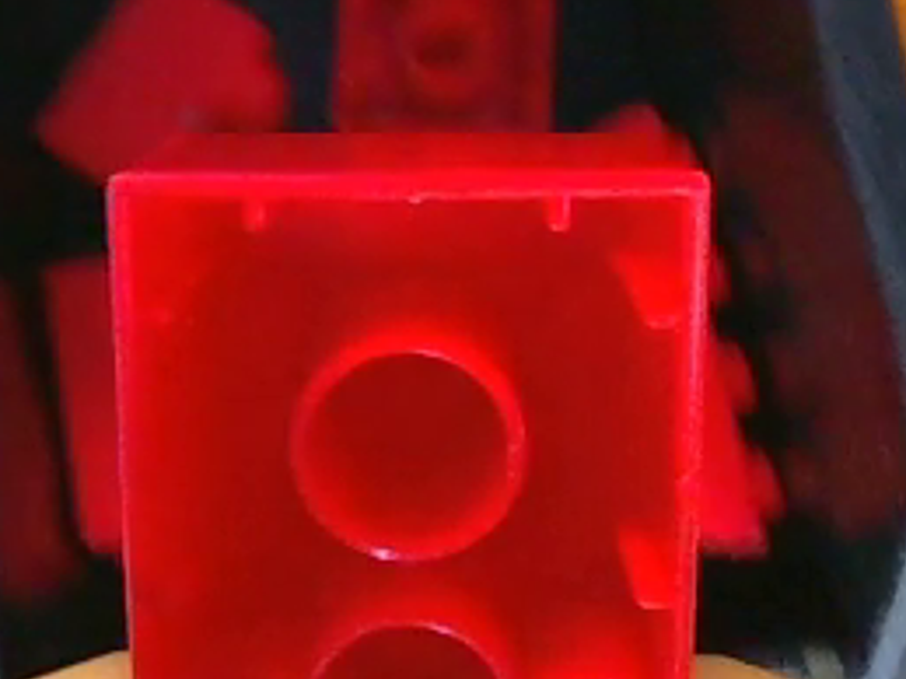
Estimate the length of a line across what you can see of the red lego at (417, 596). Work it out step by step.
Physical size ≈ 3.1 cm
Edges: (131, 596), (690, 596)
Size in pixels = 690 - 131 = 559 px
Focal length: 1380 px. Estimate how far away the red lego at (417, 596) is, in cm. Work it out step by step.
Depth = focal length · physical size / size in pixels = 1380 · 3.1 / 559 = 7.7 cm
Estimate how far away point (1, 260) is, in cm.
17.1
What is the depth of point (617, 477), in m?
0.075
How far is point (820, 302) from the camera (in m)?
0.171
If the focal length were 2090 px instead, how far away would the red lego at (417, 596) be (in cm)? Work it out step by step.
Depth = focal length · physical size / size in pixels = 2090 · 3.1 / 559 = 11.6 cm
